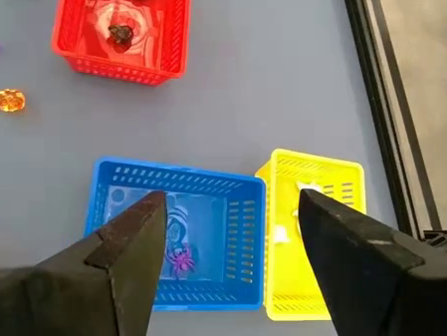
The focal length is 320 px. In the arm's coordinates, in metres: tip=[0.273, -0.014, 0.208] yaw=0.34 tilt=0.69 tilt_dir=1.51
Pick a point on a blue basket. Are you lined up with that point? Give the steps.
Blue basket: at (184, 207)
Going straight down, the gripper lands at: (142, 231)
Offset right in the image ~ 0.041 m
Offset up in the image ~ 0.025 m
Image right, in the arm's axes = (cos(yaw), sin(yaw)) = (cos(0.34), sin(0.34)) = (0.943, 0.333)
Image up, in the arm's axes = (-sin(yaw), cos(yaw)) = (-0.333, 0.943)
Move = offset right * image right + offset up * image up = 0.041 * (0.943, 0.333) + 0.025 * (-0.333, 0.943) = (0.030, 0.037) m
New position = tip + move = (0.273, -0.014) + (0.030, 0.037) = (0.303, 0.023) m
Length of the move = sqrt(0.030**2 + 0.037**2) = 0.048 m
Lined up (within 0.02 m)? 0.048 >= 0.02, so no
